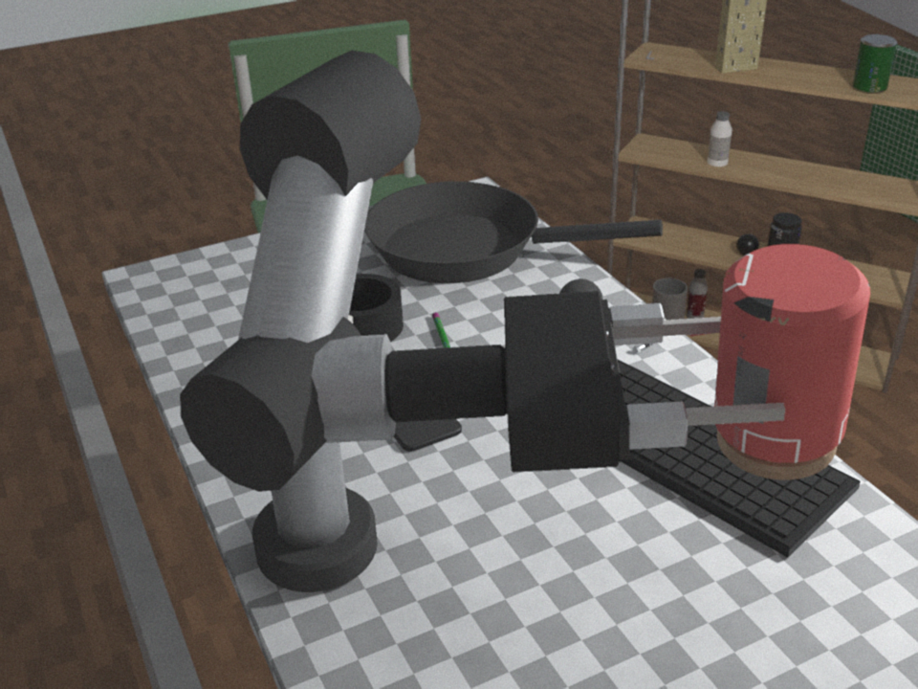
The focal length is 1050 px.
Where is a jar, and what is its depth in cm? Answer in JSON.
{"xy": [789, 356], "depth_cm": 59.8}
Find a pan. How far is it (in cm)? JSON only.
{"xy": [470, 231], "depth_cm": 149.5}
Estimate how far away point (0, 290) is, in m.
3.168
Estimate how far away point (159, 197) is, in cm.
366.1
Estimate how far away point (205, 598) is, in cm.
212.8
